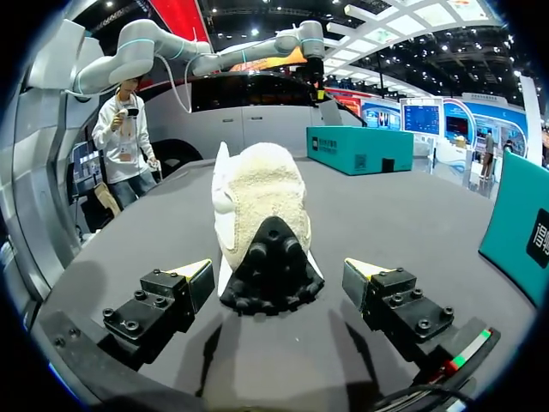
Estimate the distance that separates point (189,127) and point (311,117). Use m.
About 1.852 m, straight-line.
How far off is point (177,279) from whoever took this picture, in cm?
It's roughly 7.2 cm from the lens.
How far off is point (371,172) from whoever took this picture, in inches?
The camera is 19.6 in from point (371,172).
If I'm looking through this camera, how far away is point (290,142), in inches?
I'd say 104.1 in.
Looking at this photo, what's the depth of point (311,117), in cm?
About 260.2 cm.
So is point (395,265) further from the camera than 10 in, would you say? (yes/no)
no
